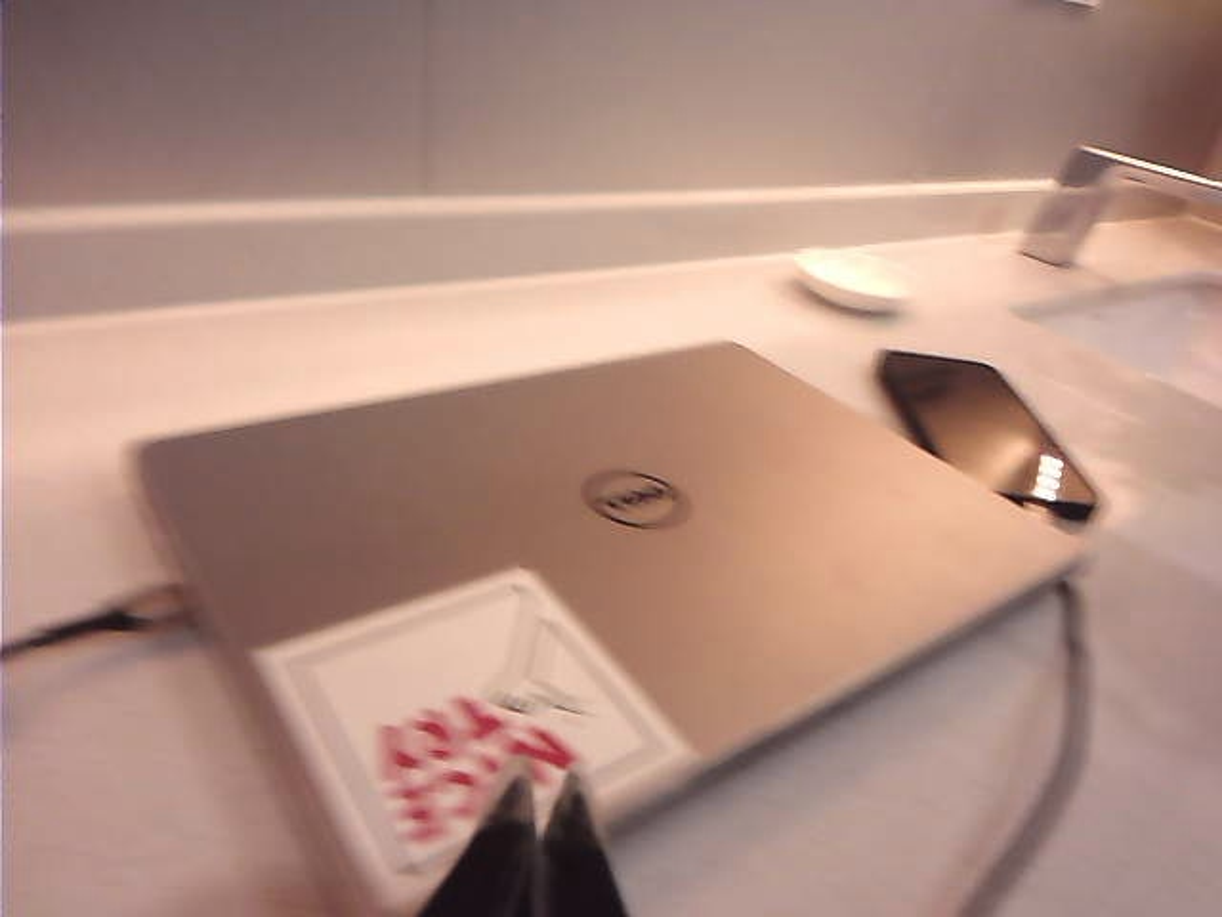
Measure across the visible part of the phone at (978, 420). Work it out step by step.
Actual size ≈ 15.0 cm
Endpoints: (879, 361), (1095, 490)
Size in pixels = sqrt((1095 - 879)^2 + (490 - 361)^2) = 252 px
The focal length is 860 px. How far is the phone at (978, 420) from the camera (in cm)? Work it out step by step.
Distance from the camera = focal length * actual size / size in pixels = 860 * 15.0 / 252 = 51.2 cm
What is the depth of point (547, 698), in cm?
25.6
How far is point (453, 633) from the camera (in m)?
0.272
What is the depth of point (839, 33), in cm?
68.6
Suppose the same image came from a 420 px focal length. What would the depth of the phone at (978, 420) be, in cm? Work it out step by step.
Distance from the camera = focal length * actual size / size in pixels = 420 * 15.0 / 252 = 25.0 cm
